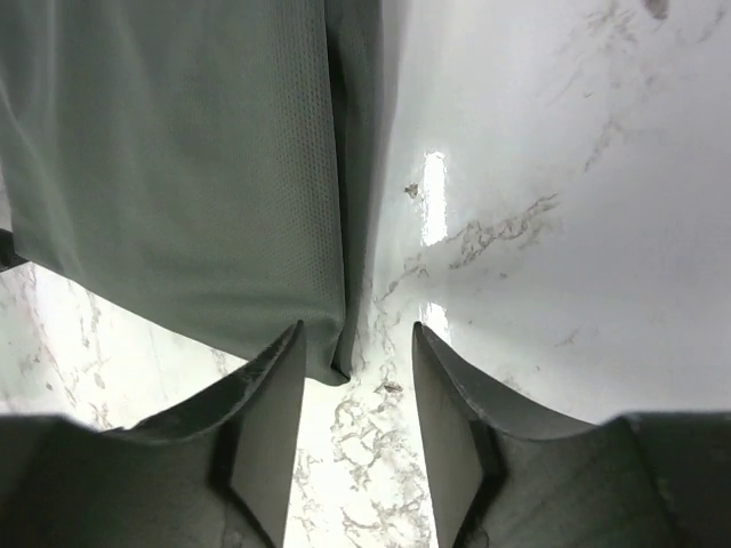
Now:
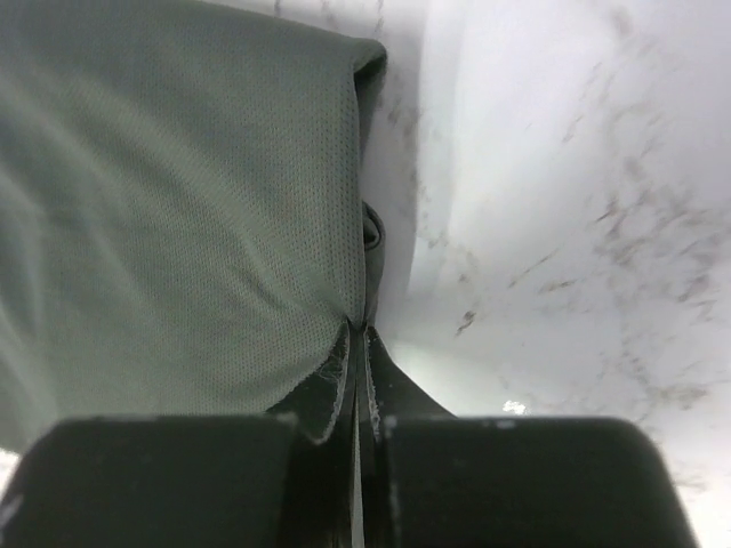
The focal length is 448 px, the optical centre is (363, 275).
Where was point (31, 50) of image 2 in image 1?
out of view
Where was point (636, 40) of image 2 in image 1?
out of view
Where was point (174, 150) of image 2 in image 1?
out of view
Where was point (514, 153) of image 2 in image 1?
out of view
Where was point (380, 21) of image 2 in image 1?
out of view
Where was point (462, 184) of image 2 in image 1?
out of view
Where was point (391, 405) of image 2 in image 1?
on the gripper
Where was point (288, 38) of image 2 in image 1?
out of view
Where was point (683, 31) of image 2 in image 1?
out of view
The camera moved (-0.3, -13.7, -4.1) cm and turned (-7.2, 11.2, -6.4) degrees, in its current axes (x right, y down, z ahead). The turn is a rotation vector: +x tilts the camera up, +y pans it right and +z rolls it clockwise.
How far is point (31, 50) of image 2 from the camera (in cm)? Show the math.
Match in image 1: out of view, so can't triangulate
Estimated depth ≈ 16.7 cm
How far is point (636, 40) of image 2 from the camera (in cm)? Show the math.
Match in image 1: out of view, so can't triangulate
Estimated depth ≈ 10.1 cm
